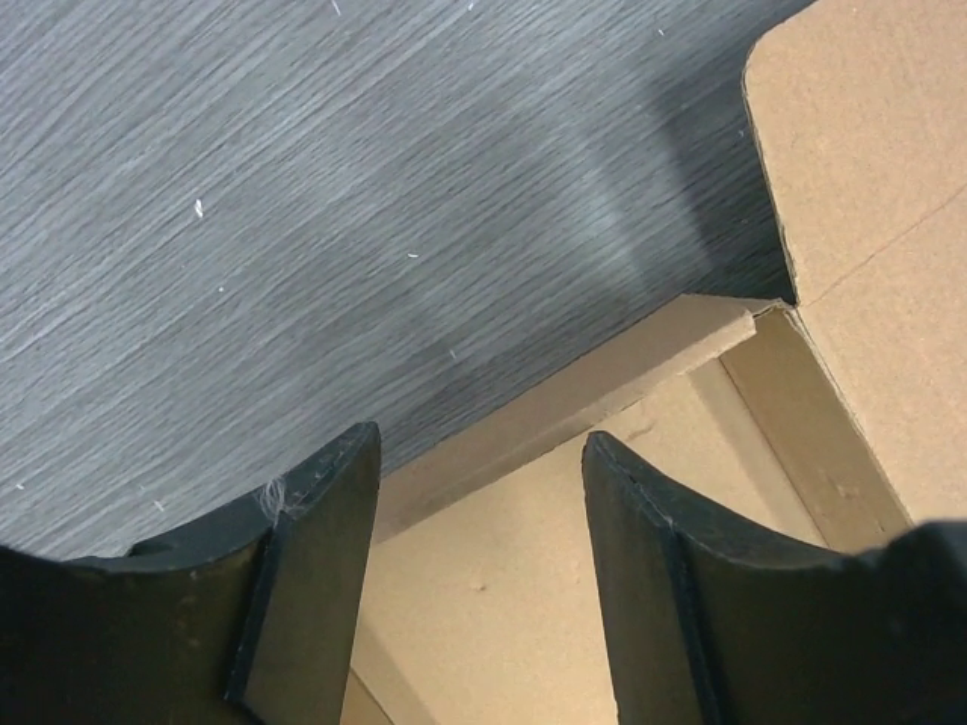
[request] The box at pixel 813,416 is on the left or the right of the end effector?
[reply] It's right for the box at pixel 813,416.
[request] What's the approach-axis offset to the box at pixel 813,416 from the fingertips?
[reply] 0.9 cm in the pointing direction.
